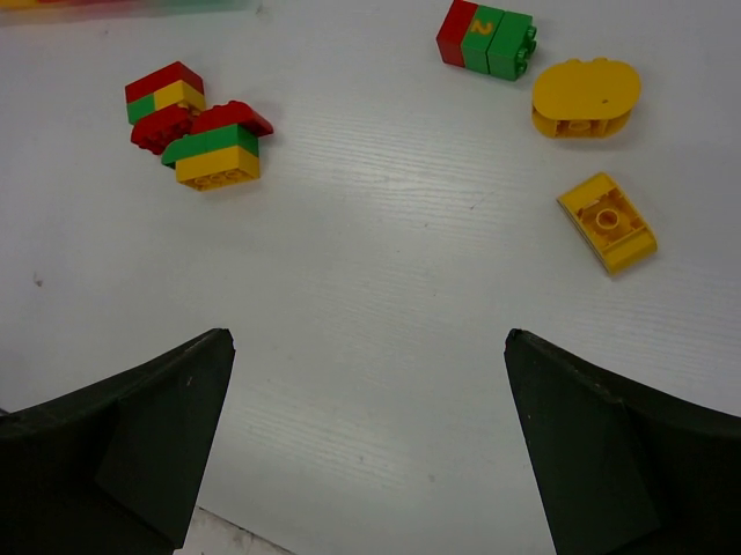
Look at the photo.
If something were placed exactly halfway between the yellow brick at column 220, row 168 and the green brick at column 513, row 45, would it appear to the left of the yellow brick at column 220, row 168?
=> no
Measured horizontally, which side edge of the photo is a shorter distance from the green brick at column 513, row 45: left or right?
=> right
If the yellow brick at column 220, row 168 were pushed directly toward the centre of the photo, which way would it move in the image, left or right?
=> right
